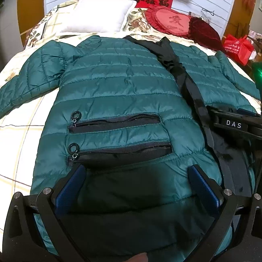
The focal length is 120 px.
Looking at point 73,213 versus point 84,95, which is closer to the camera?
point 73,213

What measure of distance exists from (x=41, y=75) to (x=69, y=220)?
0.840 feet

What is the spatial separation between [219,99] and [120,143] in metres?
0.21

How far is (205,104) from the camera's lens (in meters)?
0.19

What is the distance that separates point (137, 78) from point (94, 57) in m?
0.12

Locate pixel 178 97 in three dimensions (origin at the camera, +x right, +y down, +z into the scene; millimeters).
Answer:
(72, -51, 175)

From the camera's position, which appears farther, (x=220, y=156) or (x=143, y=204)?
(x=220, y=156)

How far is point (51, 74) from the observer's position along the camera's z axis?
199 millimetres

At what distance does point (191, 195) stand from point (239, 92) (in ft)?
1.12

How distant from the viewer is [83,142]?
0.422ft

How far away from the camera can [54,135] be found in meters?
0.13

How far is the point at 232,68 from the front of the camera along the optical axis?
0.943ft

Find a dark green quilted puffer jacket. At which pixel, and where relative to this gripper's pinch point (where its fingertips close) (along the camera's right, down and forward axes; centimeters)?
(118, 84), offset (-2.5, -10.6, 5.0)

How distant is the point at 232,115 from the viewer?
0.405 feet

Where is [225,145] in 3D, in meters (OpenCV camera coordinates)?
(0.128, 0.020, 0.133)

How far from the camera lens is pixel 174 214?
86 mm

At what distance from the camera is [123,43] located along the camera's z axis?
0.989ft

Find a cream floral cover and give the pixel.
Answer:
(6, 153)

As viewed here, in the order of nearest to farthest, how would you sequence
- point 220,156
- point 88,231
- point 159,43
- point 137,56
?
point 88,231 < point 220,156 < point 137,56 < point 159,43
